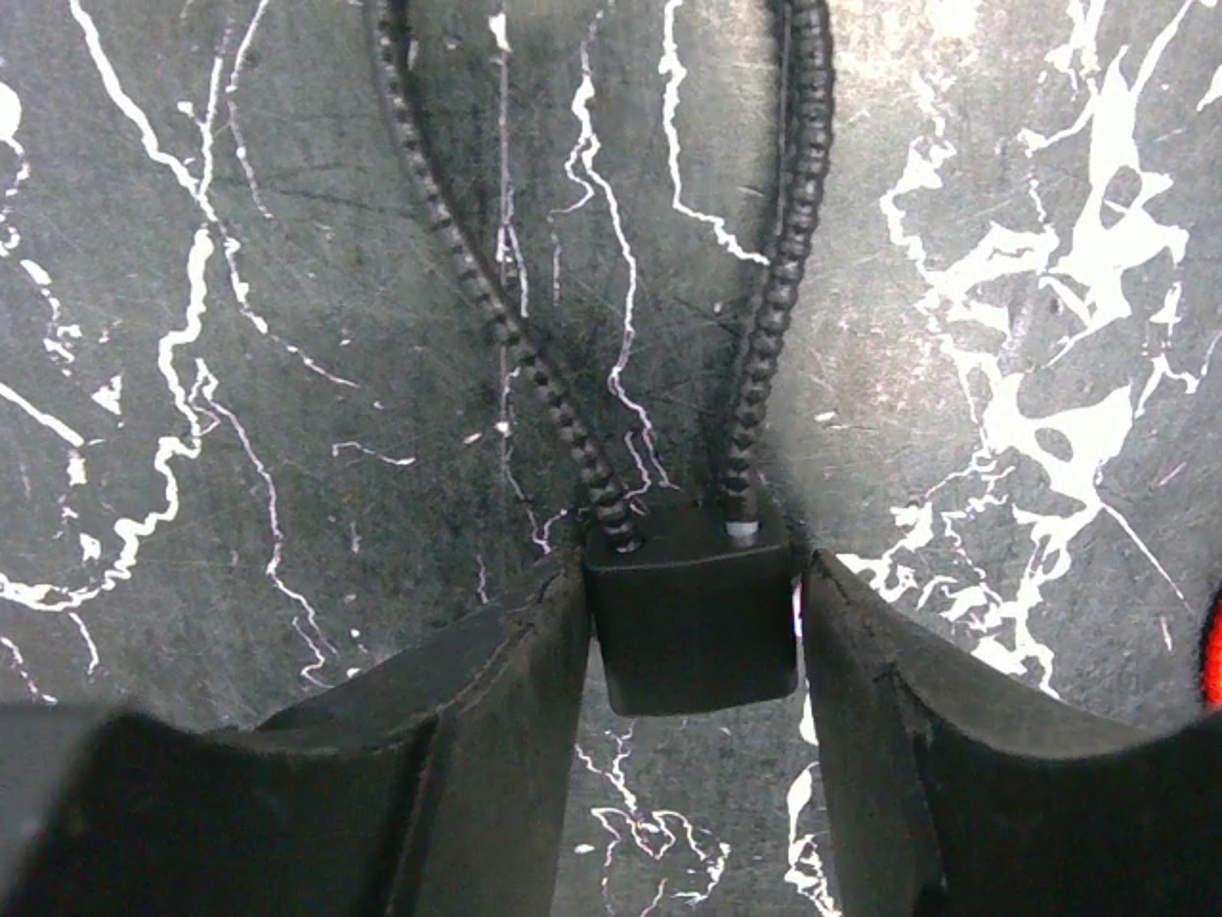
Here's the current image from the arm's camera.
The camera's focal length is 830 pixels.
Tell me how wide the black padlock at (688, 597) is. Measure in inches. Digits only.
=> 1.3
